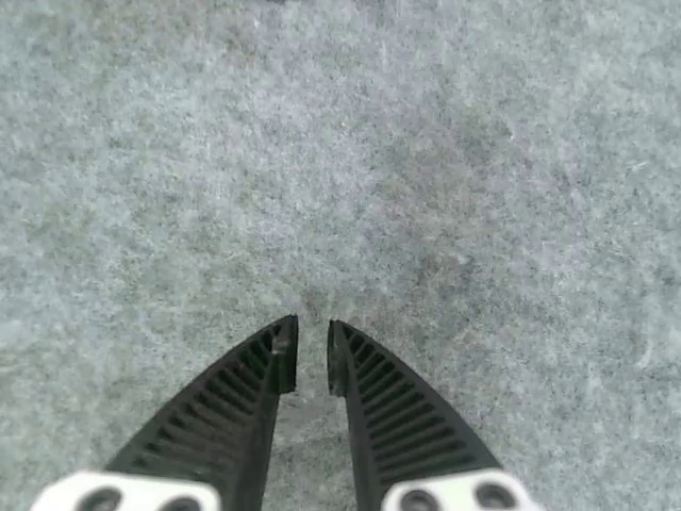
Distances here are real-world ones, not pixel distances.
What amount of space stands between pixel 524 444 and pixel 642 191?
10.7 cm

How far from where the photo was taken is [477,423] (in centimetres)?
15.6

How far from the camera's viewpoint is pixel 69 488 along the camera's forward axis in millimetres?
70

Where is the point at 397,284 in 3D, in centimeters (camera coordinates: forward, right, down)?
(15.7, 1.6, 0.9)

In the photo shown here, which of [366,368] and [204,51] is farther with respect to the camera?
[204,51]

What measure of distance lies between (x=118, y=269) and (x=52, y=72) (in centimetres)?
6.4

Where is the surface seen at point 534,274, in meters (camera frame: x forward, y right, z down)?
(0.170, 0.065, 0.006)

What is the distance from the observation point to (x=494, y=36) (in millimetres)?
182

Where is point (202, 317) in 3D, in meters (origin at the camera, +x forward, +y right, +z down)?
(0.142, -0.044, 0.018)

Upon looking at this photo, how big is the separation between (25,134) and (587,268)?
0.620 feet

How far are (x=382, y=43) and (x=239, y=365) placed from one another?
0.405ft

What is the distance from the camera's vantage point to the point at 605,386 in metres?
0.17

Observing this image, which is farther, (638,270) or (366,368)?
(638,270)

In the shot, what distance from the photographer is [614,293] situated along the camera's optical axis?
17.6 cm

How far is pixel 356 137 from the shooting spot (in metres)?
0.16

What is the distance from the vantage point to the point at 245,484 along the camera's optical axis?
8.0cm

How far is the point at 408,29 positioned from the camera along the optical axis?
0.17 meters

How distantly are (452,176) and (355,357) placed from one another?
0.269 feet

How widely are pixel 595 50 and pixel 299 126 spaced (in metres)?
0.13

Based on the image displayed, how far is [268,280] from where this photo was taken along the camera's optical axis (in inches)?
5.85
